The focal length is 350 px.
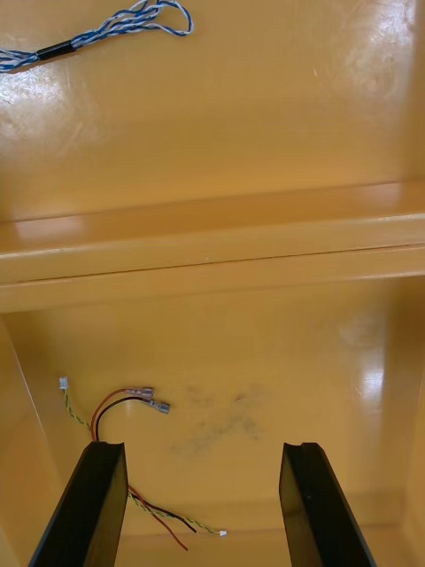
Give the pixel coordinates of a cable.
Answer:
(133,398)

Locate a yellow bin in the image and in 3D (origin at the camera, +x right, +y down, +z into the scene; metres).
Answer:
[266, 337], at (0.044, 0.038, 0.246)

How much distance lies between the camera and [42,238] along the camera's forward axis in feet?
0.578

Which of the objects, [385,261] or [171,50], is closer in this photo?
[385,261]

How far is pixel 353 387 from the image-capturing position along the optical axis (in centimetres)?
26.2

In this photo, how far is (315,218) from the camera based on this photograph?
0.159m

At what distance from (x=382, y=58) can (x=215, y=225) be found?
130mm

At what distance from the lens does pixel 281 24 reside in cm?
17.9

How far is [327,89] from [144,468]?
1.003 feet

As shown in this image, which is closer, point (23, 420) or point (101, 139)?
point (101, 139)

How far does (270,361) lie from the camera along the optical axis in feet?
0.832

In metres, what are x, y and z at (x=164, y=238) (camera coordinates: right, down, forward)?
(-0.018, -0.020, 0.157)

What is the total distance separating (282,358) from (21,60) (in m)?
0.241

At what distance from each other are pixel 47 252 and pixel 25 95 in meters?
0.100

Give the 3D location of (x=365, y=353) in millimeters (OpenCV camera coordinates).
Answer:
(116, 51, 251)

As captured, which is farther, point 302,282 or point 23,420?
point 23,420

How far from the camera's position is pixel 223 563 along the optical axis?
30.3cm

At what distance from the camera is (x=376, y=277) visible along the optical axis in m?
0.161

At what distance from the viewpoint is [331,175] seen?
0.207m
